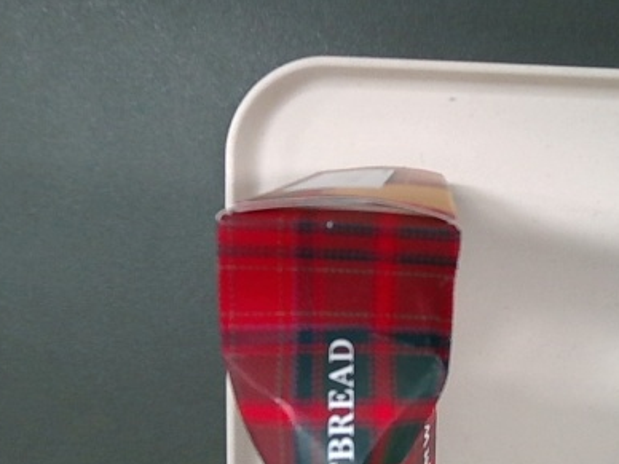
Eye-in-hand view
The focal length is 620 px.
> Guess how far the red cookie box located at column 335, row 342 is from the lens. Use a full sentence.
The z-distance from the camera to the red cookie box located at column 335, row 342 is 10.7 centimeters.
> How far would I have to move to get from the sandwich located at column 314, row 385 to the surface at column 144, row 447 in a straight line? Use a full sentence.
I don't see any sandwich in this image.
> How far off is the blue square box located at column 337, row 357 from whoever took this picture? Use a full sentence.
I don't see a blue square box.
